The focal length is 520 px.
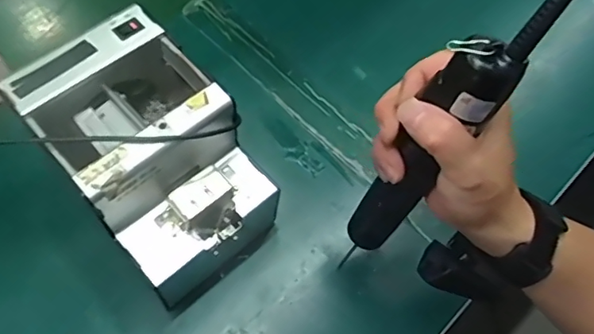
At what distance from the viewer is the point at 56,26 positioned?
2.603ft

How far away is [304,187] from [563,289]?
0.245 metres

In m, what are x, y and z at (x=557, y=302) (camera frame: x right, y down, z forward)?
(0.205, 0.107, 0.413)

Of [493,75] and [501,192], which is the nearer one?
[493,75]

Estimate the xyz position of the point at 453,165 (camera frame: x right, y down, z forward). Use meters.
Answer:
(0.091, -0.001, 0.305)

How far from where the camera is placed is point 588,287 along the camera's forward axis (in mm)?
412

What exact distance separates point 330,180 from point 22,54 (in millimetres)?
557

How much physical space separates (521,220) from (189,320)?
0.282 meters

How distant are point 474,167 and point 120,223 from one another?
0.260 meters

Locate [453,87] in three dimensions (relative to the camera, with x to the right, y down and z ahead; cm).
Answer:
(8.8, -4.5, 29.7)

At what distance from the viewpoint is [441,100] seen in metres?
0.307

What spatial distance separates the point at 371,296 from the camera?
0.485 meters

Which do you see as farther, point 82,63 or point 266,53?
point 266,53

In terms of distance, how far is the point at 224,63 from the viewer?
1.951ft

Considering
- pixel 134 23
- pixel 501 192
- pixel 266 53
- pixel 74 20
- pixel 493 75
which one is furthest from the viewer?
pixel 74 20

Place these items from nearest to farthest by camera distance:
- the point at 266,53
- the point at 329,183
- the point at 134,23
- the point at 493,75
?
1. the point at 493,75
2. the point at 134,23
3. the point at 329,183
4. the point at 266,53

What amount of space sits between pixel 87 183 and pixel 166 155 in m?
0.058

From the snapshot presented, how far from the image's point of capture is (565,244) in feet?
1.338

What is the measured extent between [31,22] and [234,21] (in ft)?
1.226

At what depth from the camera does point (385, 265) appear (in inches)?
19.39

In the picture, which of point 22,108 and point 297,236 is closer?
point 22,108

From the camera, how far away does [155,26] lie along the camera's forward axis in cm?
40.9

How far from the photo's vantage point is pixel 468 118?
0.987 feet
